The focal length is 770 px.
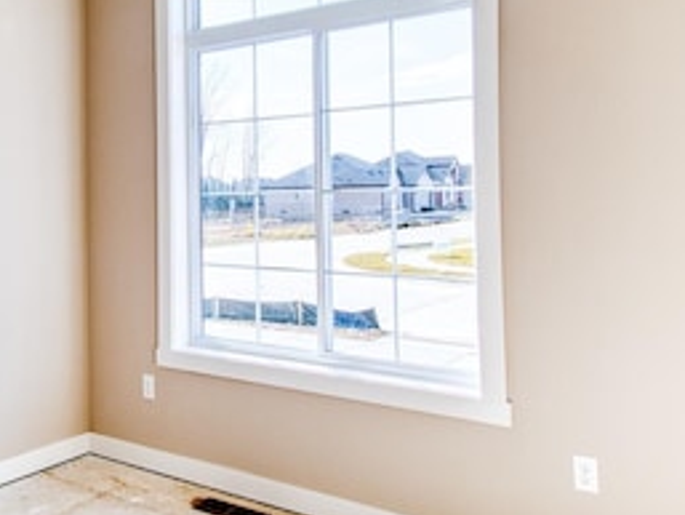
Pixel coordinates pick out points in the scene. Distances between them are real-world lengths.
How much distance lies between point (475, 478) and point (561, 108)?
1.35 m

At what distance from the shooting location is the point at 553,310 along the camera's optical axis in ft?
9.40

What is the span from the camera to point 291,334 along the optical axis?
3537 mm

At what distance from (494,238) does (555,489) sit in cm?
86

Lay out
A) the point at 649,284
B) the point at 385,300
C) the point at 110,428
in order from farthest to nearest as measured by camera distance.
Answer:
the point at 110,428 → the point at 385,300 → the point at 649,284

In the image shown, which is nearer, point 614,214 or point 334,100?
point 614,214

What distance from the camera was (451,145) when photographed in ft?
10.2

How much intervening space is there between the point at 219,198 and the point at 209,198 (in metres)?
0.06

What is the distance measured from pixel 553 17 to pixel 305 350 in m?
1.67

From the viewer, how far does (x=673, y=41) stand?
263 centimetres

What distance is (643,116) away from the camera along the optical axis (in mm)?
2687

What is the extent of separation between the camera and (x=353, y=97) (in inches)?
130

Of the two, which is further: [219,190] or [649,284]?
[219,190]

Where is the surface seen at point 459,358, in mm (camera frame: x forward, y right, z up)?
(3147, 411, -374)

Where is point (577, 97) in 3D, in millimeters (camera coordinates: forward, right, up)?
(2769, 748, 543)

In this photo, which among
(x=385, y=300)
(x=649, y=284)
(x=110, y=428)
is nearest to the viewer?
(x=649, y=284)

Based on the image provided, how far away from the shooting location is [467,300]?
10.2 ft

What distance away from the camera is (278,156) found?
3514 millimetres

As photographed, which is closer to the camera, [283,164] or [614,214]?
[614,214]

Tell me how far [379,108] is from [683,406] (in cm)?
147

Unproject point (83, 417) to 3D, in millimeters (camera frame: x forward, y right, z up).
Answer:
(3947, -1367, -847)

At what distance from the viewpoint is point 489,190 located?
2.92m

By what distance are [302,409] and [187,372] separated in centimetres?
63
